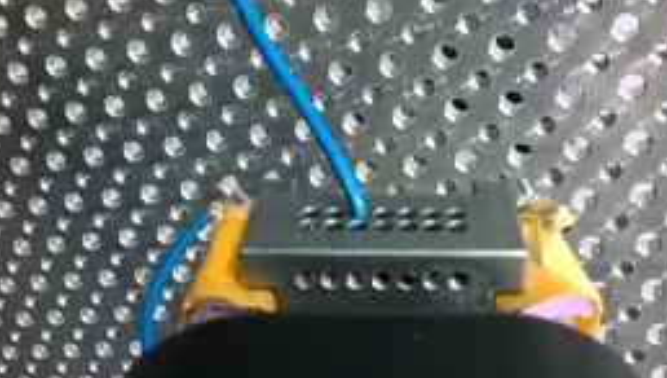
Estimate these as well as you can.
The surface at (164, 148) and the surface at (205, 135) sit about 2 cm from each other.
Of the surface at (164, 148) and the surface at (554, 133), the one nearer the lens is the surface at (554, 133).
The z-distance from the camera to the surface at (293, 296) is 12 cm.
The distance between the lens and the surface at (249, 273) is 12 cm.
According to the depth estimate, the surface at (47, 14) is 31 cm from the camera.
